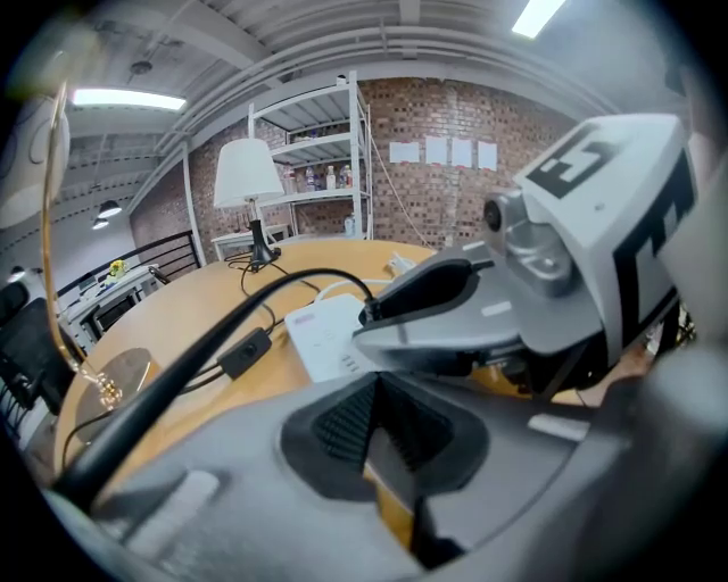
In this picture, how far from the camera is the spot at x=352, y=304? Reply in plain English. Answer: The spot at x=352, y=304 has a depth from the camera of 7.5 inches.
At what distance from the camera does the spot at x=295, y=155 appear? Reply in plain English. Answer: The estimated depth of the spot at x=295, y=155 from the camera is 45.9 inches.
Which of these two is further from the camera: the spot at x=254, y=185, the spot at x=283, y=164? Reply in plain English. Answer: Seen from the camera, of the spot at x=254, y=185 and the spot at x=283, y=164 the further one is the spot at x=283, y=164.
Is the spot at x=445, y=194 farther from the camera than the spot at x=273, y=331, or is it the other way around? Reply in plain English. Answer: For the spot at x=445, y=194 versus the spot at x=273, y=331, the deeper object is the spot at x=445, y=194.
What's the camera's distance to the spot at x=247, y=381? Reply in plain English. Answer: In camera coordinates, the spot at x=247, y=381 has a depth of 4.8 inches.
